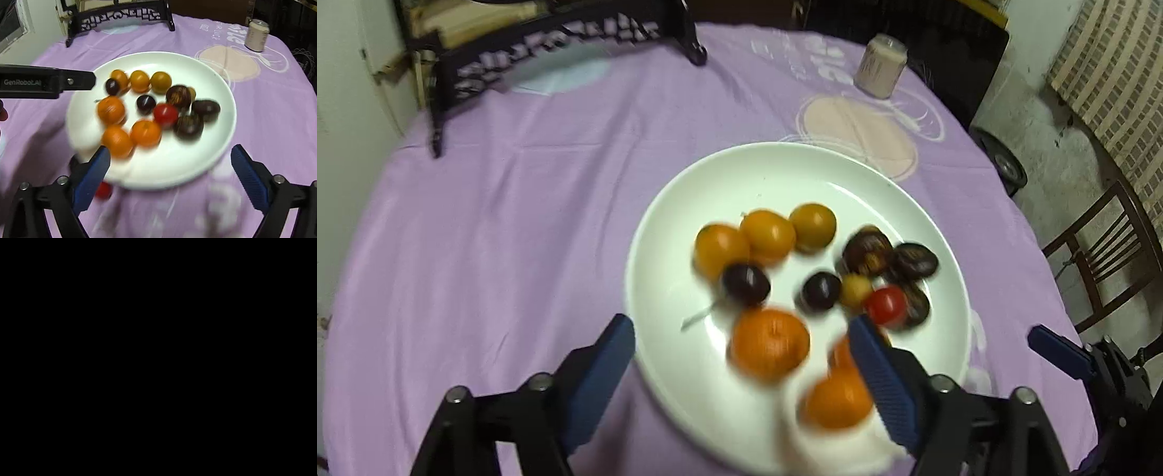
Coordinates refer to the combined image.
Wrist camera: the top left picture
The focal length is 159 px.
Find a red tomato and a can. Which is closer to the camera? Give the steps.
Red tomato: at (165, 114), depth ~ 19.6 cm
Can: at (256, 35), depth ~ 37.8 cm
Depths: 19.6 < 37.8
Closer to the camera: red tomato
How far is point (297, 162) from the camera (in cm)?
17.8
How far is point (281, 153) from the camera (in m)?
0.19
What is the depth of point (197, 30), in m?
0.49
